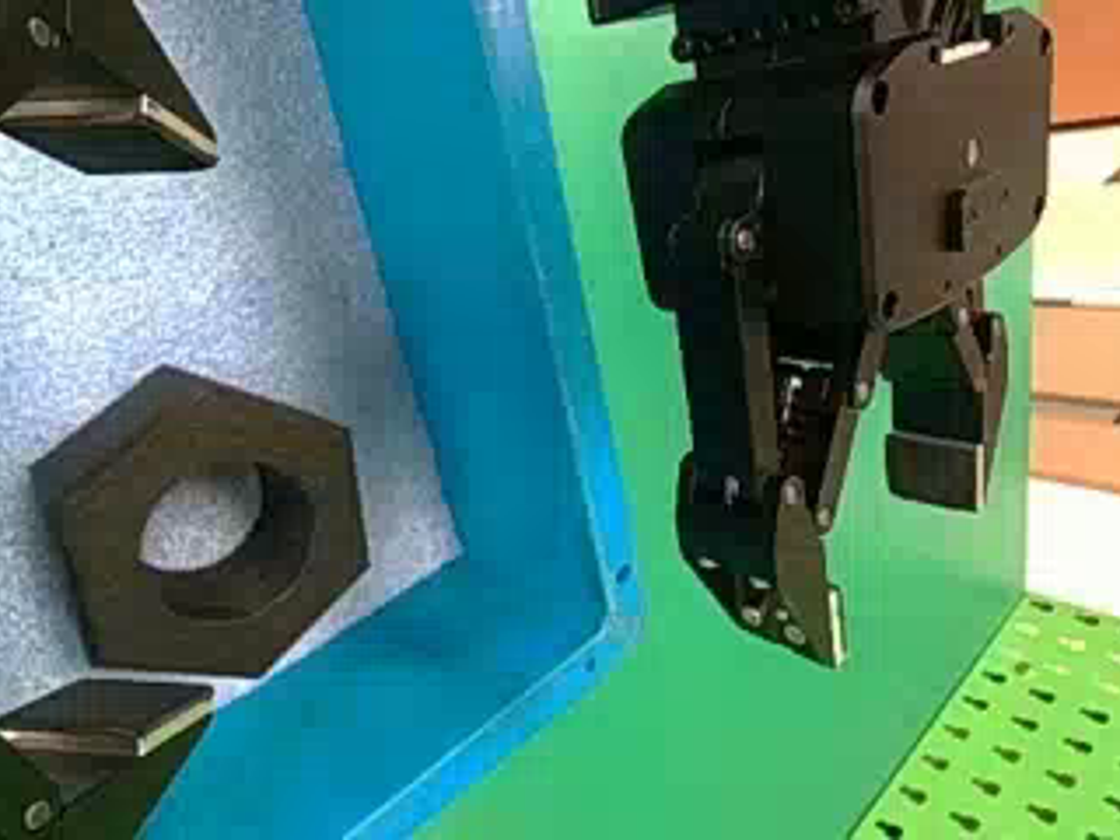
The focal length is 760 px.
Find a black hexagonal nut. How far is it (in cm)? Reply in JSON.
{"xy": [215, 621], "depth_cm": 23.3}
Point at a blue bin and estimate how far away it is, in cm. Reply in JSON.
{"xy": [348, 750], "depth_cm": 25.7}
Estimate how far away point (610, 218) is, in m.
0.398
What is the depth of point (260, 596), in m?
0.247
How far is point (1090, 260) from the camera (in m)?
2.226
